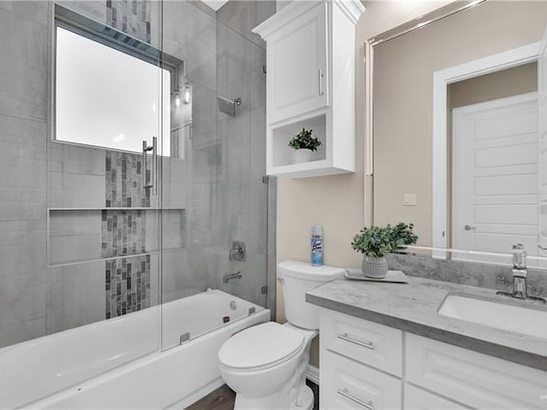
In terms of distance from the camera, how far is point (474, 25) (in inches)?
45.3

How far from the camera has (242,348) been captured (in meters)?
1.36

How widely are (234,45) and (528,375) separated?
2.33 metres

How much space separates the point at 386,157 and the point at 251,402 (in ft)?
4.69

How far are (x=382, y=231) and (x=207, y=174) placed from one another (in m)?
1.19

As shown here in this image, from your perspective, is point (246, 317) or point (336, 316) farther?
point (246, 317)

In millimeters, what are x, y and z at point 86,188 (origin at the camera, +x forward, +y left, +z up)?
(1845, 1230, 111)

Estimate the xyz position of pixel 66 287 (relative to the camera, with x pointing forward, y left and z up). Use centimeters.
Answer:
(176, 129, -52)

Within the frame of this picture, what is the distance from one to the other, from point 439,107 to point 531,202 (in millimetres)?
553

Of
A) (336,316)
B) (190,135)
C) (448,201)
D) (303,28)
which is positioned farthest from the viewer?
(190,135)

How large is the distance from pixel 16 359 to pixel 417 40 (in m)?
2.61

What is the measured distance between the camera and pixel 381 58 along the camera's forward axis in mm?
1435

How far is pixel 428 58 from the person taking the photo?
1.28m

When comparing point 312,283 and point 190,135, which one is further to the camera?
point 190,135

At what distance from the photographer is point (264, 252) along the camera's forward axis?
204 centimetres

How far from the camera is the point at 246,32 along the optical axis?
2084mm

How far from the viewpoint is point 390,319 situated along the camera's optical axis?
835 mm

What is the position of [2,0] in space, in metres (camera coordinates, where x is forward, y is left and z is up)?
(1.56, 1.49, 1.13)

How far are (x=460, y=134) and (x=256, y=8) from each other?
1.82 m

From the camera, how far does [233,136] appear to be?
1967mm

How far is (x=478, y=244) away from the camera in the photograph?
1130 millimetres

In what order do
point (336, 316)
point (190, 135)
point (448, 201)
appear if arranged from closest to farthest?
1. point (336, 316)
2. point (448, 201)
3. point (190, 135)

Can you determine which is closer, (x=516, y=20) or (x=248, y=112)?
(x=516, y=20)
